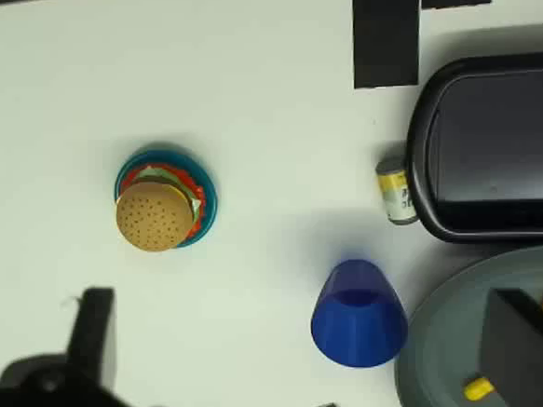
how far away is the black tray located at column 516, row 142 from the camera in this shot
In inches, please. Leave out the unit.
23.3
What depth does the camera see the spot at column 268, row 219 at in inches? Leave out the unit.
25.5
So how far away from us is the spot at column 406, row 216 in this picture in inches? Leave out the unit.
23.7
From this vantage point, how far off is the spot at column 479, row 164 in inches? Leave out the unit.
23.7
From this vantage point, how far off is the spot at column 251, row 247 in inches? Leave out the unit.
26.0
